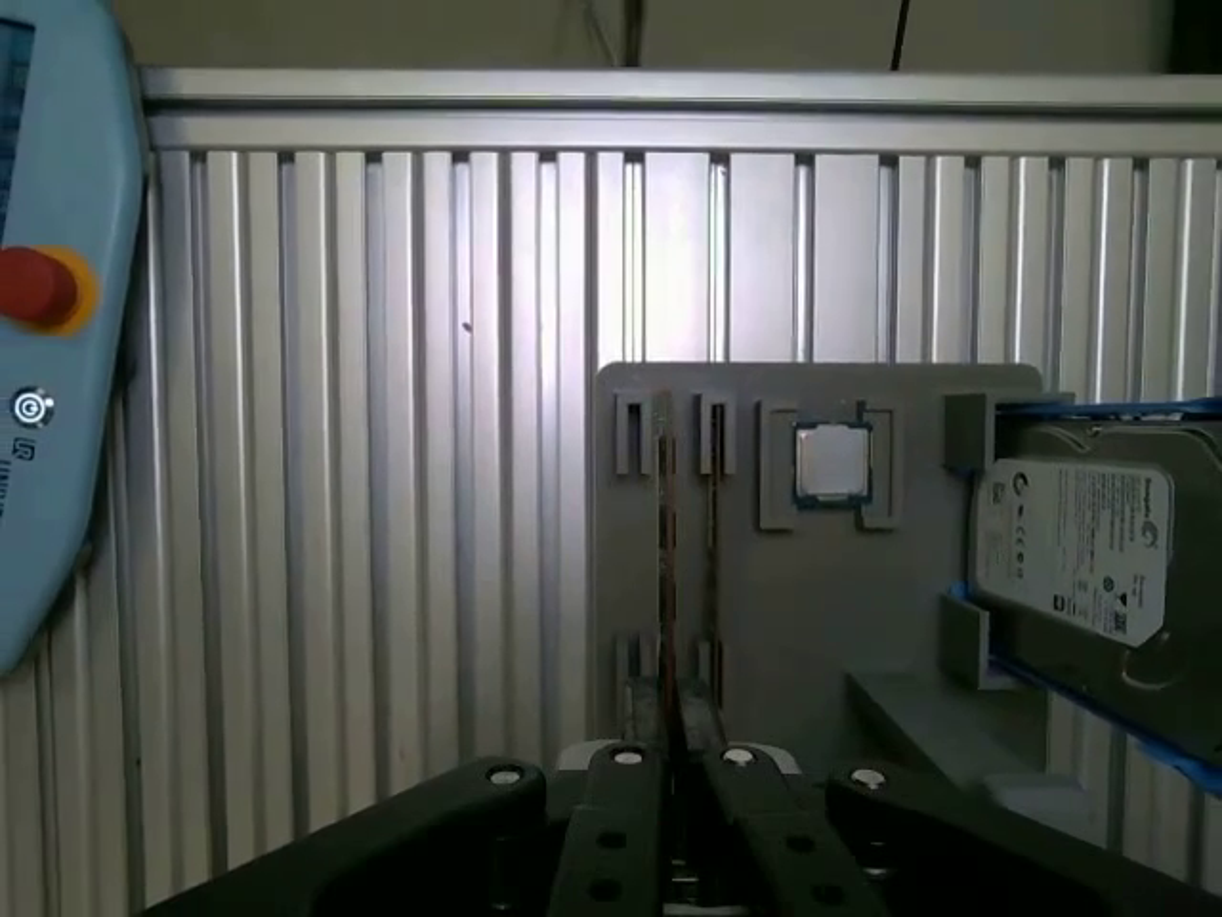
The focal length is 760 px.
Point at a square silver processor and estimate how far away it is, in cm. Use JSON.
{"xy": [833, 449], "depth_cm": 33.3}
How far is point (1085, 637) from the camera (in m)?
0.265
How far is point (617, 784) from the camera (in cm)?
10.4
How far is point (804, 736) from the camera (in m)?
0.352
